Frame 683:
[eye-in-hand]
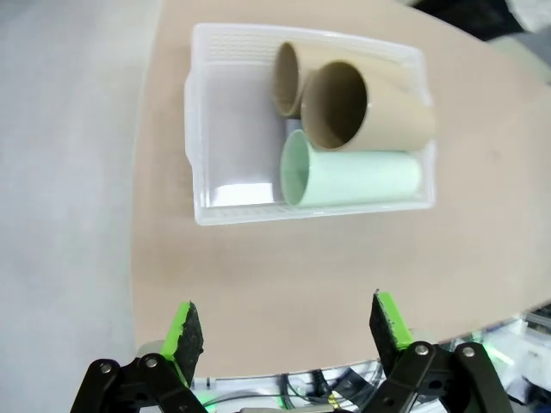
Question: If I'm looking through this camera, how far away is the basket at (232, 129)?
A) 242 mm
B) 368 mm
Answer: B)

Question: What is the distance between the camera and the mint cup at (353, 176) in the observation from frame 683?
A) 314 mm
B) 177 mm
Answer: A)

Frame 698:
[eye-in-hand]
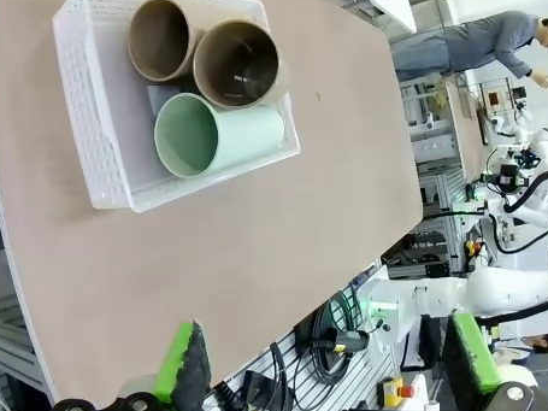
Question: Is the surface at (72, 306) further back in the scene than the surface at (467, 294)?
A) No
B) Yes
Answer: A)

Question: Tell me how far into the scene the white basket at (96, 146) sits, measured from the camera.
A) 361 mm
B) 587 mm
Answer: A)

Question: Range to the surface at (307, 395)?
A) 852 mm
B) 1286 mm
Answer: A)

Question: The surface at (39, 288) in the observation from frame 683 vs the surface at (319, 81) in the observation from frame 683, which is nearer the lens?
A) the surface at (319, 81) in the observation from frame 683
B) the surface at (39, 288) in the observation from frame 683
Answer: A)

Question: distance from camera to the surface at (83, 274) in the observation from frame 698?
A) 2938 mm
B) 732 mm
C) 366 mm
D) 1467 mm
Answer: C)

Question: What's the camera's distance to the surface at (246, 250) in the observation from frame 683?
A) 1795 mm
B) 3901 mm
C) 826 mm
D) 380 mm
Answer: D)

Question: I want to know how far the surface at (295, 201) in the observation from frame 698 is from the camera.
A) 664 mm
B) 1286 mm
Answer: A)

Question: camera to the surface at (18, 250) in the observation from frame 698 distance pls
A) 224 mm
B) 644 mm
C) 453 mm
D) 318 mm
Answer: D)

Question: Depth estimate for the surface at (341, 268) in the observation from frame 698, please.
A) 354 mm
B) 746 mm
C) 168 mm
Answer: B)

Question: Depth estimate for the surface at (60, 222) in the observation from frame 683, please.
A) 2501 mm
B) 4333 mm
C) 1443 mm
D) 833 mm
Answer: D)

